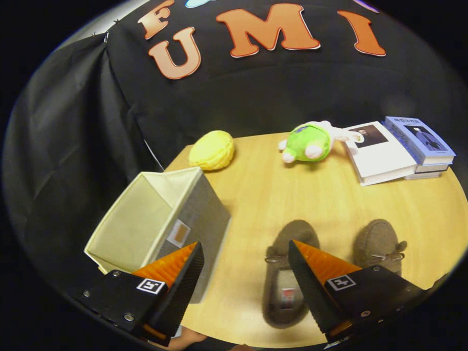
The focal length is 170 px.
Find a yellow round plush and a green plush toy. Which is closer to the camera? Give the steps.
Yellow round plush: pixel (212, 149), depth: about 51.4 cm
Green plush toy: pixel (310, 143), depth: about 38.2 cm
Comparison: 38.2 < 51.4
Answer: green plush toy
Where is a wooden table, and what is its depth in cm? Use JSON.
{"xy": [312, 198], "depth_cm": 36.6}
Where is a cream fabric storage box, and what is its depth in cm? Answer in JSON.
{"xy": [153, 215], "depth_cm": 36.9}
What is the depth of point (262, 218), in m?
0.361
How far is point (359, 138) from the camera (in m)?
0.342
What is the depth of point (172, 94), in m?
0.712
